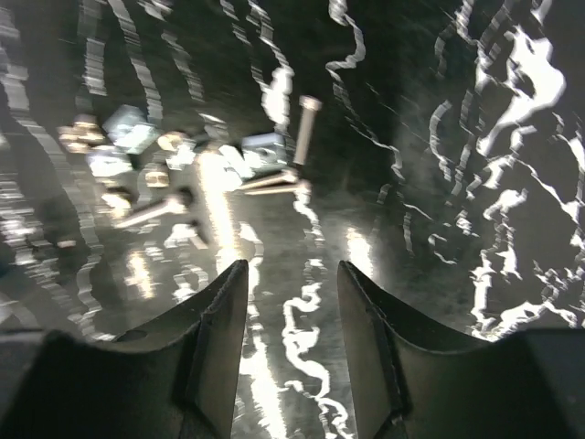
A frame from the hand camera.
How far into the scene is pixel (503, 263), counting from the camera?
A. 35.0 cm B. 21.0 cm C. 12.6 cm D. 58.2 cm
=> B
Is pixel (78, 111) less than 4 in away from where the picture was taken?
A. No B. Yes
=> A
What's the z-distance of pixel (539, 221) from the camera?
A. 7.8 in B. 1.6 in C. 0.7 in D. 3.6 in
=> A
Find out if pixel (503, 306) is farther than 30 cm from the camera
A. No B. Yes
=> A
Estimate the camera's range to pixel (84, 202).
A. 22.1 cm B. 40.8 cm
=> A
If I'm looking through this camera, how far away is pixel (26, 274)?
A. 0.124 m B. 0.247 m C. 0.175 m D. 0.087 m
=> B
